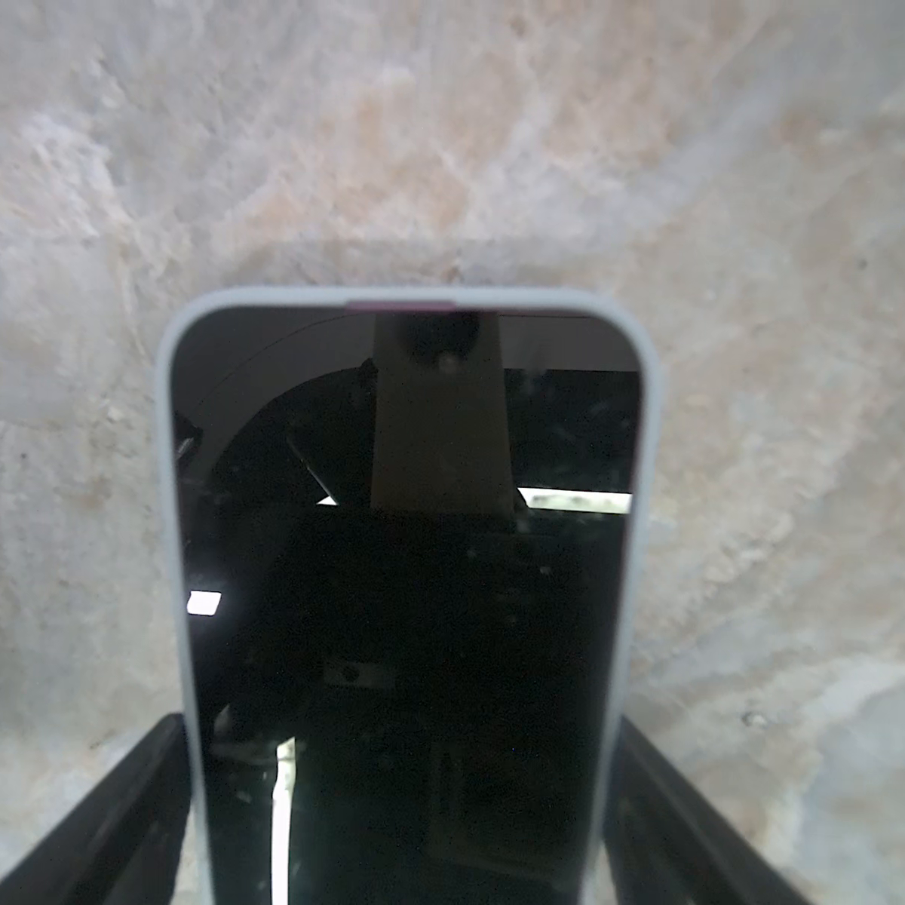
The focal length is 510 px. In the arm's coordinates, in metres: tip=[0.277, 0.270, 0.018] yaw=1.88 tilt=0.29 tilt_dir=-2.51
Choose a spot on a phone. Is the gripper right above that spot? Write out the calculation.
Phone: pixel (473, 627)
Spot straight below the gripper: (387, 743)
Error right in the picture ≈ 0.015 m
Error up in the picture ≈ 0.025 m
Picture right, in the arm's axes = (cos(yaw), sin(yaw)) = (cos(1.88), sin(1.88)) = (-0.304, 0.953)
Picture up, in the arm's axes = (-sin(yaw), cos(yaw)) = (-0.953, -0.304)
Move = error right × picture right + error up × picture up = 0.015 × (-0.304, 0.953) + 0.025 × (-0.953, -0.304) = (-0.028, 0.007) m
Target = tip + move = (0.277, 0.270) + (-0.028, 0.007) = (0.249, 0.277) m
Distance to move = √((-0.028)² + 0.007²) = 0.029 m
Lined up (within 0.02 m)? 0.029 ≥ 0.02, so no
